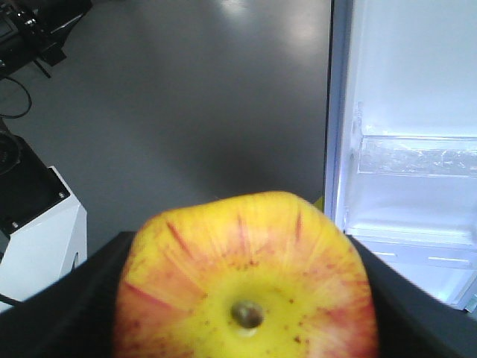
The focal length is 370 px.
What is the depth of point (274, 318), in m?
0.082
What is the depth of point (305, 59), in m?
2.095
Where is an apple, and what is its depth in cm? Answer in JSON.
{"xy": [246, 276], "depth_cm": 8.4}
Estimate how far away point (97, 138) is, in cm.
187.1
